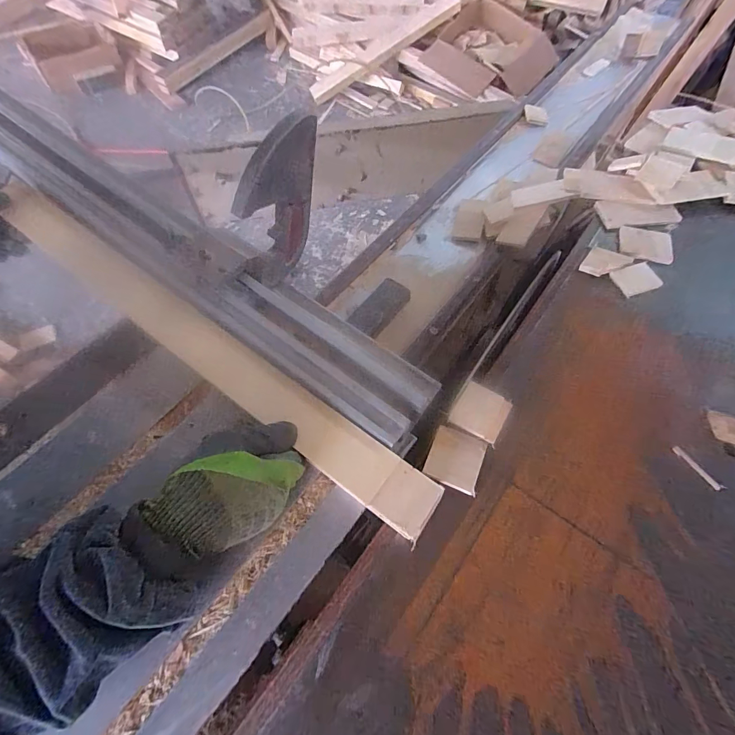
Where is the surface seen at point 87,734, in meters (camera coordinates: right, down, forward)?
(-0.214, 0.280, 0.300)

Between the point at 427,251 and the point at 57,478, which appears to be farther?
the point at 427,251

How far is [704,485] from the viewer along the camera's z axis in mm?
396

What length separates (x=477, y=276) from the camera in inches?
26.27

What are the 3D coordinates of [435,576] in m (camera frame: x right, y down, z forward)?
(0.061, 0.185, 0.349)

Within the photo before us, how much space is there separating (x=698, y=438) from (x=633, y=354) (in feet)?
0.366

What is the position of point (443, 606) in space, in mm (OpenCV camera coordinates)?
(65, 205, 338)

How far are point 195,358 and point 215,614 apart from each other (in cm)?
23.4

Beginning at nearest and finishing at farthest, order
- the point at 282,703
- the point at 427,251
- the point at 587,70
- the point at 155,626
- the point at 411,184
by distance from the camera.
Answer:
the point at 155,626
the point at 282,703
the point at 427,251
the point at 587,70
the point at 411,184

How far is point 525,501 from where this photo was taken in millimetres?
379

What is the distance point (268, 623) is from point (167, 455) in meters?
0.190

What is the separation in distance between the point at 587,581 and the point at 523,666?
0.301ft

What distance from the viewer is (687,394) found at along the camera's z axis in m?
0.451

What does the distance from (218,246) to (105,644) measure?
356mm

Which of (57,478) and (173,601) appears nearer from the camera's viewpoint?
(173,601)

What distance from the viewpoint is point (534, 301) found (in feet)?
1.653

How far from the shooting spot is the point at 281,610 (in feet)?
1.098

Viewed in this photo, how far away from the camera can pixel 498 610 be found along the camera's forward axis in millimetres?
337

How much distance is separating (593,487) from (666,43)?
1458mm

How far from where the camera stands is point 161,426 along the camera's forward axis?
1.356 ft

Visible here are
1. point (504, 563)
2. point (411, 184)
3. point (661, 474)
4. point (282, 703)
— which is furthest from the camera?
point (411, 184)

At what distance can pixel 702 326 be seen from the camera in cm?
50.0

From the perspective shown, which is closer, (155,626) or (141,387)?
(155,626)
